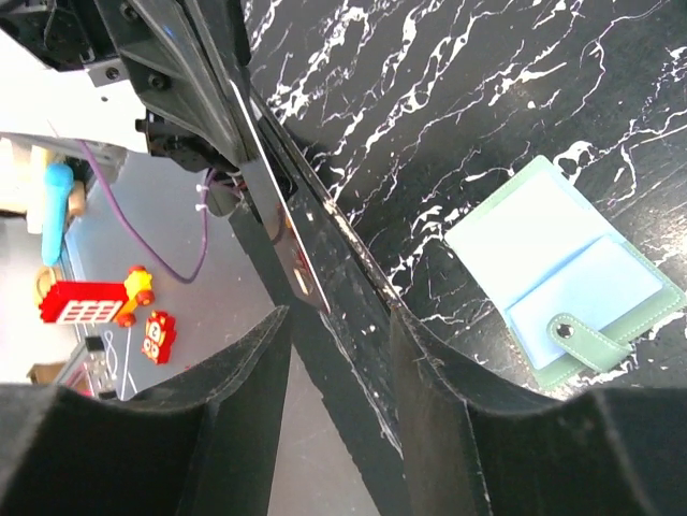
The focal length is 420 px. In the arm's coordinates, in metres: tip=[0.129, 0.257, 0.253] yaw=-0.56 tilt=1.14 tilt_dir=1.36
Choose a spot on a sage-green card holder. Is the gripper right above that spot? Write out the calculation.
Sage-green card holder: pixel (573, 290)
Spot straight below the gripper: (509, 325)
Error right in the picture ≈ 0.048 m
Error up in the picture ≈ 0.024 m
Picture right, in the arm's axes = (cos(yaw), sin(yaw)) = (cos(-0.56), sin(-0.56)) = (0.847, -0.531)
Picture up, in the arm's axes = (-sin(yaw), cos(yaw)) = (0.531, 0.847)
Move = error right × picture right + error up × picture up = 0.048 × (0.847, -0.531) + 0.024 × (0.531, 0.847) = (0.053, -0.005) m
Goal = tip + move = (0.129, 0.257) + (0.053, -0.005) = (0.182, 0.252) m
Distance to move = √(0.053² + (-0.005)²) = 0.053 m
Lined up (within 0.02 m)? 0.053 ≥ 0.02, so no
